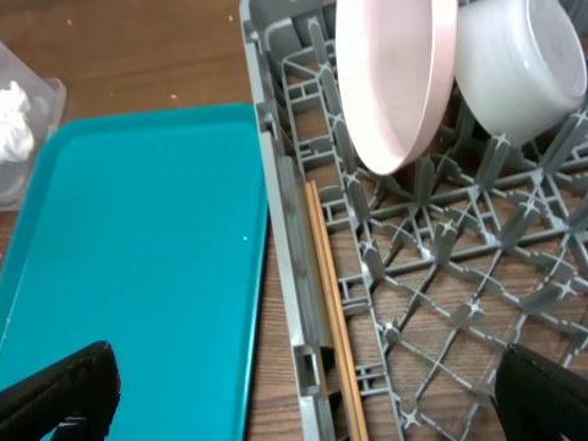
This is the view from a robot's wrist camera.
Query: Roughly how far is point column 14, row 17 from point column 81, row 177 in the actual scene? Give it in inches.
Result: 14.4
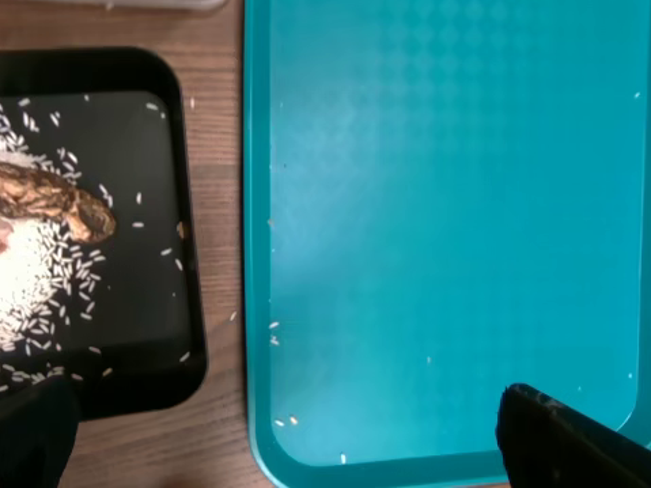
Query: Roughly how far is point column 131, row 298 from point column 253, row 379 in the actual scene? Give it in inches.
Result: 3.4
